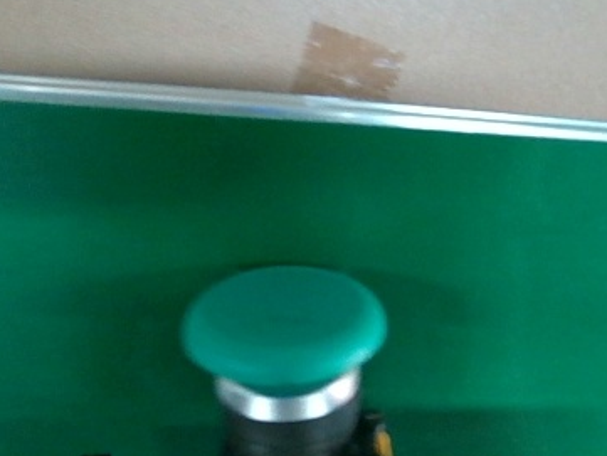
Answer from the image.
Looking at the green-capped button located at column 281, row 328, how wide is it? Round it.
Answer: 3 centimetres
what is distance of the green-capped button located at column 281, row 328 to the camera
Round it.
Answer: 14 centimetres
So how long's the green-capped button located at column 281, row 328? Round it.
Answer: 4 centimetres
